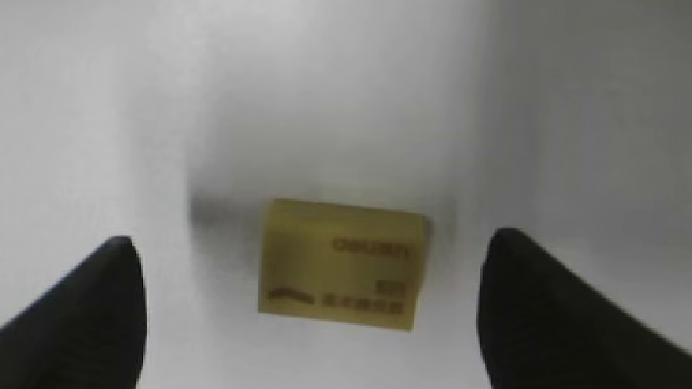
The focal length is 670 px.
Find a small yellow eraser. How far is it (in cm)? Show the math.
Pixel: (340, 262)
Opposite edges: (263, 255), (421, 273)
Size in the image = √((421 - 263)² + (273 - 255)²) = 159 px
Real size ≈ 3.1 cm
Distance = focal length × real size / size in the image = 670 × 3.1 / 159 = 13.1 cm
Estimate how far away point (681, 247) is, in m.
0.131
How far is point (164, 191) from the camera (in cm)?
13.6
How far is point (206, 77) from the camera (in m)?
0.127
